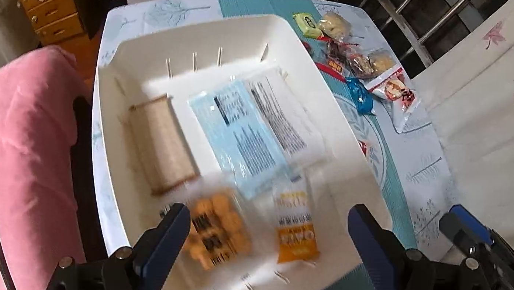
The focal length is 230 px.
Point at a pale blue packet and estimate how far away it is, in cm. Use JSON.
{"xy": [246, 148], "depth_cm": 25.7}
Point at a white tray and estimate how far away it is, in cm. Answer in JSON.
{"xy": [252, 41], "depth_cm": 30.7}
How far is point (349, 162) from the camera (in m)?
0.252
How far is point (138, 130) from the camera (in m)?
0.248
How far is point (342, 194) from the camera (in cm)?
27.6
